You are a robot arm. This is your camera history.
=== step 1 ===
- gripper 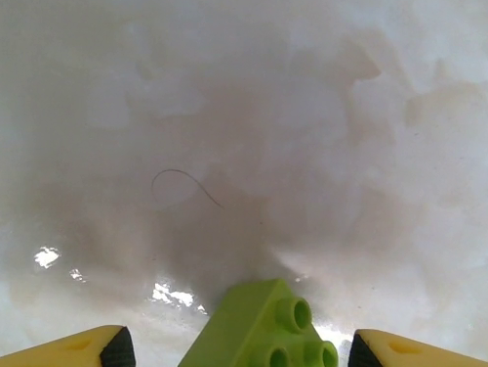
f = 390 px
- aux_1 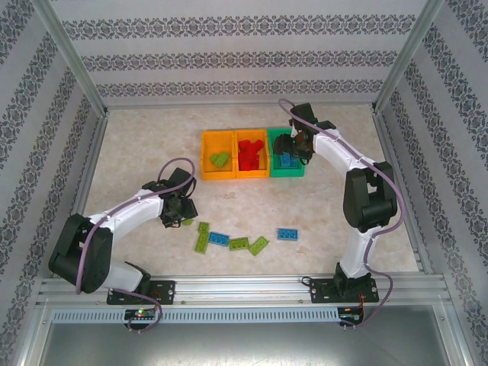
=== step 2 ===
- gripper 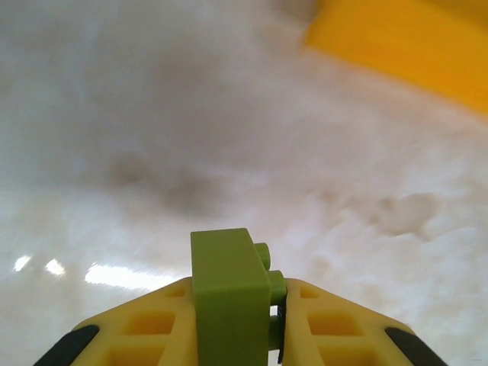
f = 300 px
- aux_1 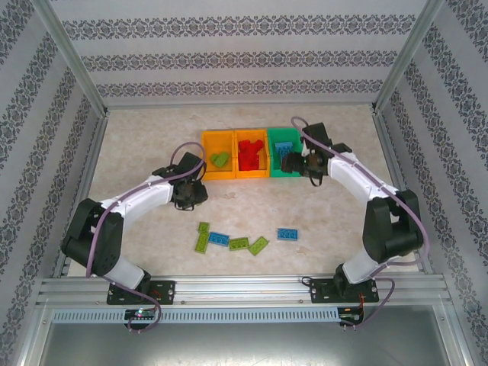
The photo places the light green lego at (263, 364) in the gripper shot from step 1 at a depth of 8.3 cm.
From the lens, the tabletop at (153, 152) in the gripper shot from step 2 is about 12.6 cm away.
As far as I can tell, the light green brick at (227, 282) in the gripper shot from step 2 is 7.1 cm from the camera.
